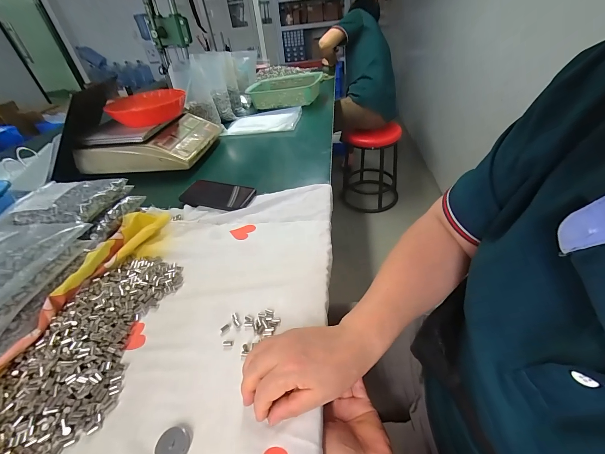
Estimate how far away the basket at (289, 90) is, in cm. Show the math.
Endpoints: (245, 92), (323, 80)
Physical span: about 32.0 cm
Span in pixels = sqrt((323 - 245)^2 + (92 - 80)^2) = 79 px
Focal length: about 270 px
Depth = focal length * physical span / span in pixels = 270 * 32.0 / 79 = 109.4 cm
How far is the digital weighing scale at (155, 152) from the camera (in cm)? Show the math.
Endpoints: (82, 173), (222, 128)
Physical span: about 43.7 cm
Span in pixels = sqrt((222 - 82)^2 + (173 - 128)^2) = 147 px
Depth = focal length * physical span / span in pixels = 270 * 43.7 / 147 = 80.3 cm
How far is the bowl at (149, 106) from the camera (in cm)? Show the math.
Endpoints: (103, 110), (185, 96)
Physical span: about 23.7 cm
Span in pixels = sqrt((185 - 103)^2 + (110 - 96)^2) = 83 px
Depth = focal length * physical span / span in pixels = 270 * 23.7 / 83 = 77.1 cm
